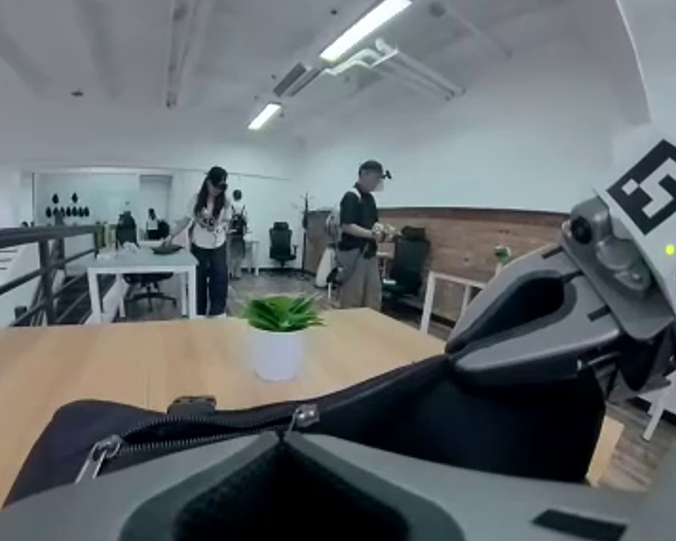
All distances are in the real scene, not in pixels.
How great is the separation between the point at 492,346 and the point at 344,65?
3.40 m

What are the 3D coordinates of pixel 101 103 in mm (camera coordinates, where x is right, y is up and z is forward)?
(-4325, 3411, 3953)

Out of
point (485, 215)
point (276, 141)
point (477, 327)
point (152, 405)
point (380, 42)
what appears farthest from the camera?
point (276, 141)

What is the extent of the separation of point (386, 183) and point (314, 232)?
1868 millimetres

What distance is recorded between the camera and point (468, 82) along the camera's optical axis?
2996 millimetres

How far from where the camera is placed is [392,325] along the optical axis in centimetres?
86.3

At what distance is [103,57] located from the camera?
9.209ft

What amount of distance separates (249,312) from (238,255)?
198.63 inches

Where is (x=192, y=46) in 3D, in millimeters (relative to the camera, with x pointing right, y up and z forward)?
(-1755, 3066, 2991)

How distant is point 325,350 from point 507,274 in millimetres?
478

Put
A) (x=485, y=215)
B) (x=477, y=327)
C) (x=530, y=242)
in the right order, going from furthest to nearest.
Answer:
1. (x=485, y=215)
2. (x=530, y=242)
3. (x=477, y=327)

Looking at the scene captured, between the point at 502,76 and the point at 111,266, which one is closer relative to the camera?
the point at 111,266

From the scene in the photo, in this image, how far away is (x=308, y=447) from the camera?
89 millimetres

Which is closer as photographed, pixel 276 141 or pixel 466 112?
pixel 466 112

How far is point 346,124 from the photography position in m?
4.66

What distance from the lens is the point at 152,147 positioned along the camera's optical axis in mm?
4696

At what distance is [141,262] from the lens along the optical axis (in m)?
1.72

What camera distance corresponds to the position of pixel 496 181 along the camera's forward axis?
291.2cm

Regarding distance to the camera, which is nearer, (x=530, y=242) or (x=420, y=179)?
(x=530, y=242)

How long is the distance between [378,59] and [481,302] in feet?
10.30

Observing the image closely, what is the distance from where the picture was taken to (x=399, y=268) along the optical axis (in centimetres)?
374.4

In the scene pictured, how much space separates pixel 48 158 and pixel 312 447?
676.5cm

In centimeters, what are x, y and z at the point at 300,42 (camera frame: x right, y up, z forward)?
(-33.9, 292.2, 316.7)
